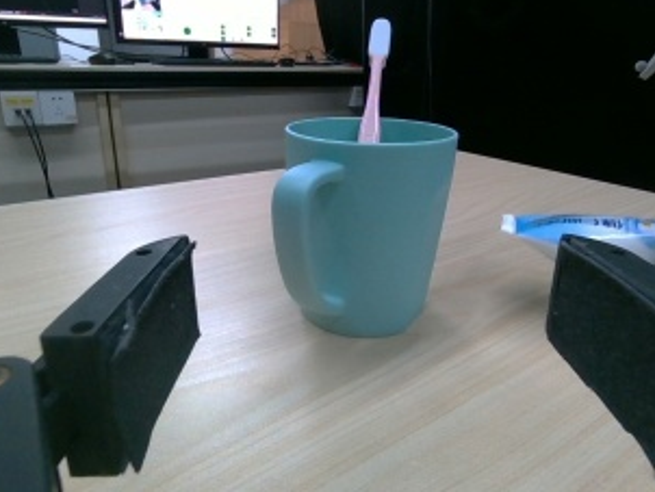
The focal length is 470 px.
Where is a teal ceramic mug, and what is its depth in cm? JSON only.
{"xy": [365, 226], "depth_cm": 21.1}
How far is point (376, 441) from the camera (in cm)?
17.7
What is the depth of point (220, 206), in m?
0.436
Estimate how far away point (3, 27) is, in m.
1.490
